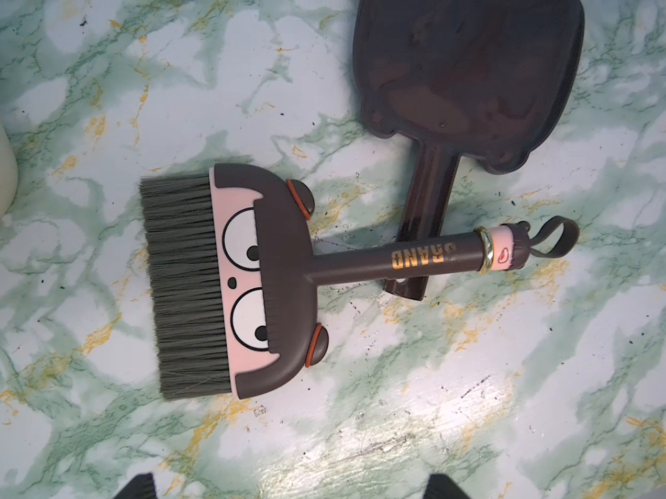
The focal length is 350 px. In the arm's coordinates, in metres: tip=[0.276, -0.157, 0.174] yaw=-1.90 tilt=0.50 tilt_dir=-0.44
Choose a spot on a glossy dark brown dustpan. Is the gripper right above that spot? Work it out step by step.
Glossy dark brown dustpan: at (464, 68)
Spot straight below the gripper: (269, 381)
Gap right in the image ≈ 0.143 m
Gap up in the image ≈ 0.213 m
Image right, in the arm's axes = (cos(yaw), sin(yaw)) = (cos(-1.90), sin(-1.90)) = (-0.323, -0.946)
Image up, in the arm's axes = (-sin(yaw), cos(yaw)) = (0.946, -0.323)
Move = gap right × image right + gap up × image up = 0.143 × (-0.323, -0.946) + 0.213 × (0.946, -0.323) = (0.155, -0.204) m
Goal = tip + move = (0.276, -0.157) + (0.155, -0.204) = (0.431, -0.361) m
Distance to move = √(0.155² + (-0.204)²) = 0.256 m
Lined up (within 0.02 m)? 0.256 ≥ 0.02, so no
